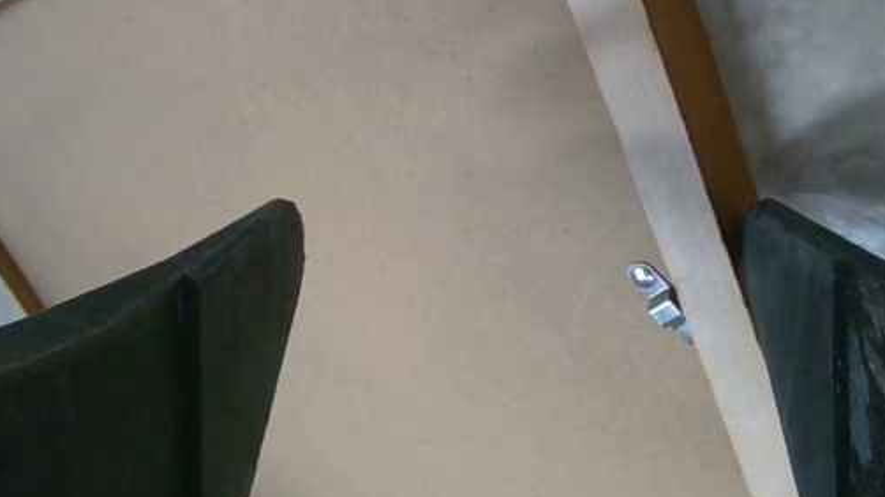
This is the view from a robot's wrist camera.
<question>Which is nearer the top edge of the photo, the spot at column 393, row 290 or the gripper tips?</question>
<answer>the gripper tips</answer>
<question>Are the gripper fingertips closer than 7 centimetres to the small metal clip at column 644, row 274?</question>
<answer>yep</answer>
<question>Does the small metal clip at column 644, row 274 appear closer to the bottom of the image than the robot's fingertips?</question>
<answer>yep</answer>
